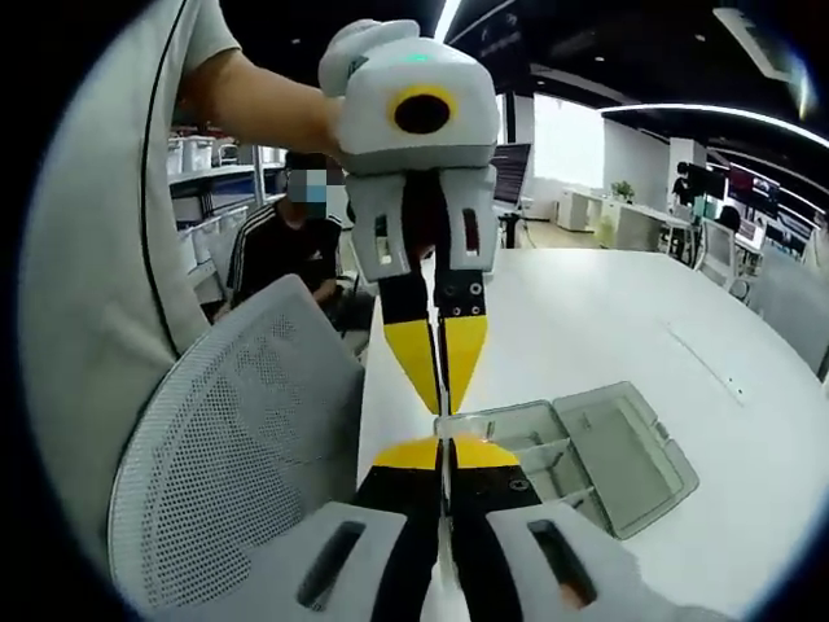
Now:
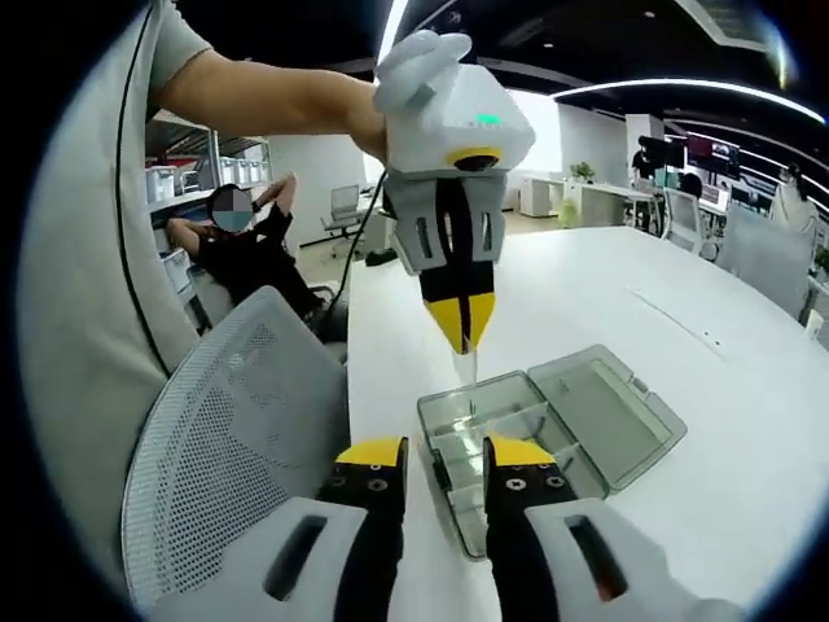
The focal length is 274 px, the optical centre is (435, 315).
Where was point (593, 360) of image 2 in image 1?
[619, 398]
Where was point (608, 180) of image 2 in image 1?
[647, 203]
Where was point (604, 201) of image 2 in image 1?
[641, 223]
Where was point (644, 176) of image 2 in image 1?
[683, 203]
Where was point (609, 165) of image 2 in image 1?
[651, 187]
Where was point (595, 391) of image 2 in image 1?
[616, 430]
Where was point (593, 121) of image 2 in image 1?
[639, 141]
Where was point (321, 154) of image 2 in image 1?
hidden
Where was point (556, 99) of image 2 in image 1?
[603, 114]
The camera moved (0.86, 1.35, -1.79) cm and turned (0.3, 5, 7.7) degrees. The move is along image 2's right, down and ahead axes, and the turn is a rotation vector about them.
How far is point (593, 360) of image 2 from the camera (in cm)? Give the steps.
Match in image 1: (619, 398)
Lens distortion: too large to triangulate
Depth by eye: about 29.3 cm
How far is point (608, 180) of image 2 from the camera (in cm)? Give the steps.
Match in image 1: (647, 203)
Lens distortion: too large to triangulate
Depth by eye: about 436.6 cm
